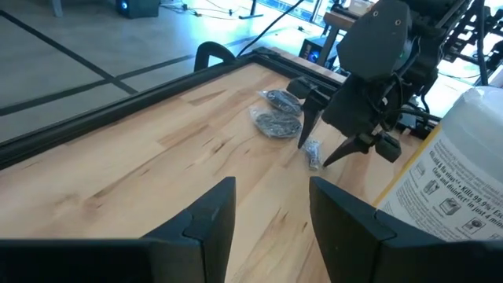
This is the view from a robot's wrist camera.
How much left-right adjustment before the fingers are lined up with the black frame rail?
0.275 m to the left to line up with the black frame rail.
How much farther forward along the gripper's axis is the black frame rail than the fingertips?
It's 0.174 m.
